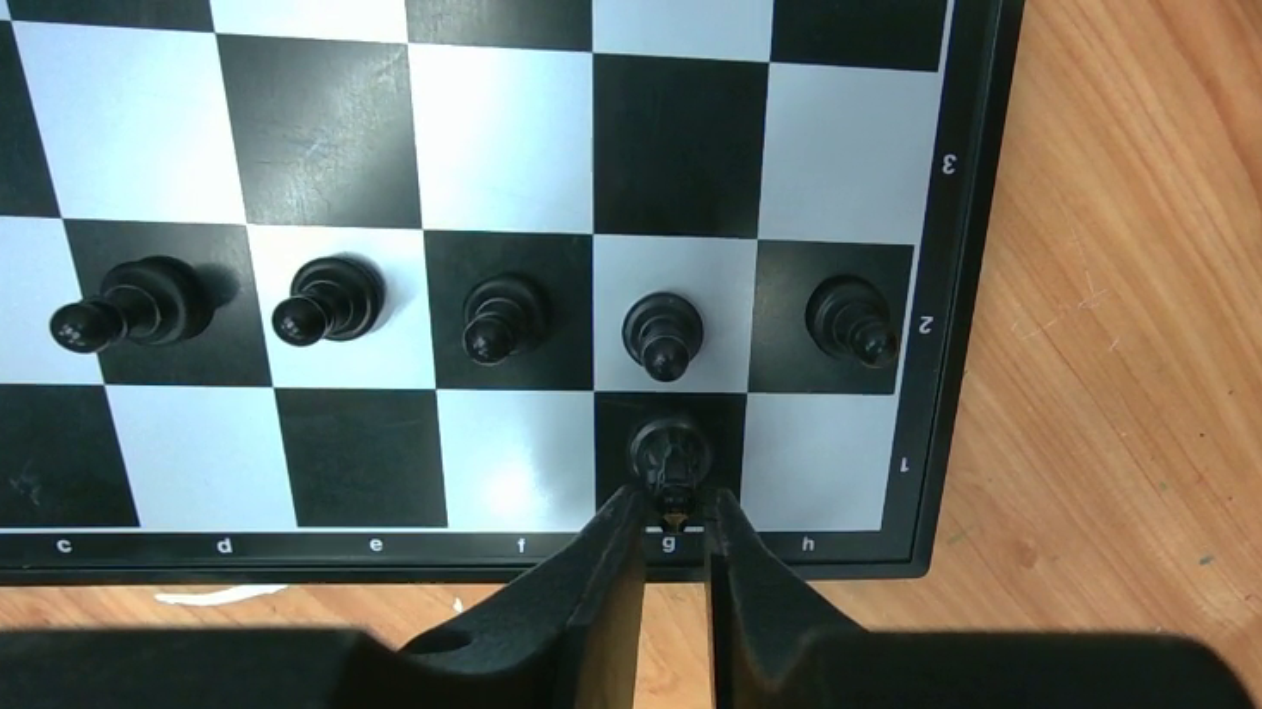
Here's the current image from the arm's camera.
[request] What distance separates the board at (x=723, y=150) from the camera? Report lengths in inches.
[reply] 5.4 in
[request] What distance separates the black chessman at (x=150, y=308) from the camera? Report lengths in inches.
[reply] 5.1 in
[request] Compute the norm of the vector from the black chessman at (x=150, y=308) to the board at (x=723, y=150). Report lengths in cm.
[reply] 10.6 cm
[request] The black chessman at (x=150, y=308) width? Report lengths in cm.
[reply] 1.4 cm
